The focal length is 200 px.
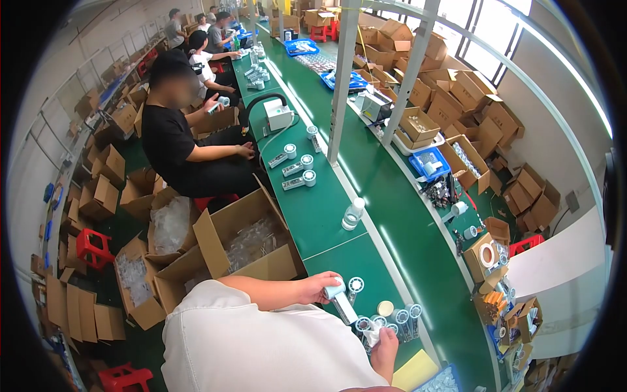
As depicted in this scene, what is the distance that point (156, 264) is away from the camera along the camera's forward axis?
105.1 centimetres

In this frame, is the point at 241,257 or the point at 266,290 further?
the point at 241,257

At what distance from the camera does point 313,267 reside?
767mm

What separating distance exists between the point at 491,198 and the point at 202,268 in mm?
3410

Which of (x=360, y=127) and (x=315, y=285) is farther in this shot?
(x=360, y=127)

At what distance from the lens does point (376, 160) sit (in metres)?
1.267

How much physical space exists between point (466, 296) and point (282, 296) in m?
0.966

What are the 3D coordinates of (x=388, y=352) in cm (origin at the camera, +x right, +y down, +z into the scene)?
(21.1, 42.9, 41.2)

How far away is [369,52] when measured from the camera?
3.138 m

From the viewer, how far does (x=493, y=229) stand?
1.384m

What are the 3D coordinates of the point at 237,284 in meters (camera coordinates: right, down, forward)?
(-0.177, 0.200, 0.418)

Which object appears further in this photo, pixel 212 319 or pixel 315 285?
pixel 315 285

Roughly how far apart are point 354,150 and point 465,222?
40.24 inches

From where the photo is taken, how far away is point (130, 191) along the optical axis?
131.2 centimetres

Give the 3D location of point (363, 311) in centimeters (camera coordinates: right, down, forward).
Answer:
(19.5, 43.2, 66.8)

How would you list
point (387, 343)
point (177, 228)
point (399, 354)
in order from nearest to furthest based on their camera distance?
1. point (387, 343)
2. point (399, 354)
3. point (177, 228)

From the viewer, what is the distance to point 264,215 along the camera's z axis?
1.428 meters

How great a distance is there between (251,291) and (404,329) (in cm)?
61.3

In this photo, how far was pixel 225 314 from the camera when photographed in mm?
196

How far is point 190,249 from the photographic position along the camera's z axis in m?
1.132

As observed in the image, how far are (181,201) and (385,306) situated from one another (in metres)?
1.623

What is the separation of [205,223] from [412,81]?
1.204 metres

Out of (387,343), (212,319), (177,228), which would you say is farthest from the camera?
(177,228)
